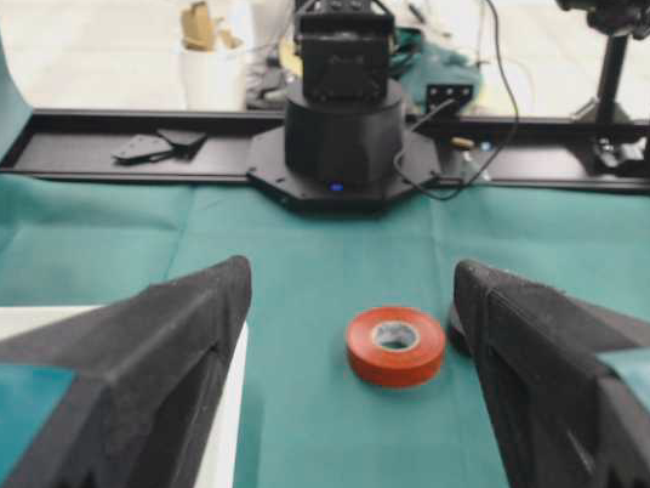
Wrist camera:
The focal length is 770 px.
(1) I'd like the distance from the camera to point [61, 1]. [cm] Roughly is fine.
Solution: Point [61, 1] is at a depth of 418 centimeters.
(2) Which is farther away in this picture, point [429, 164] or point [295, 347]?
Solution: Of point [429, 164] and point [295, 347], the more distant from the viewpoint is point [429, 164].
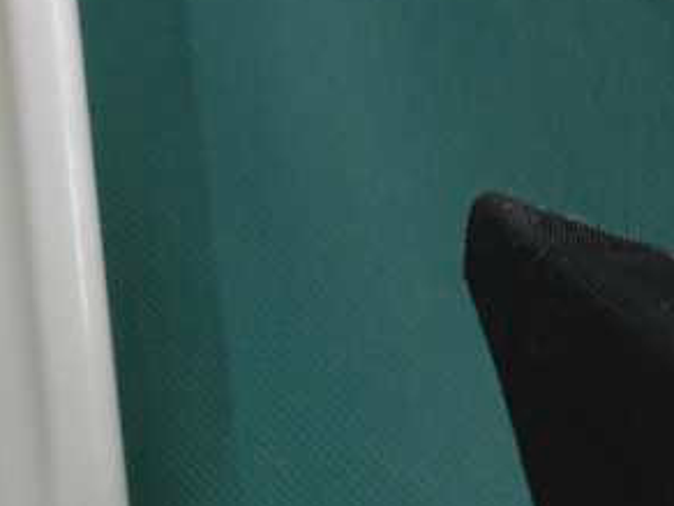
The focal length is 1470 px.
(3) I'd like the distance from the camera to point [185, 165]. [cm] Roughly is fine.
Solution: Point [185, 165] is at a depth of 23 centimeters.
(4) Which is farther away in this picture, point [42, 204] or point [504, 259]?
Solution: Of point [42, 204] and point [504, 259], the more distant from the viewpoint is point [42, 204].
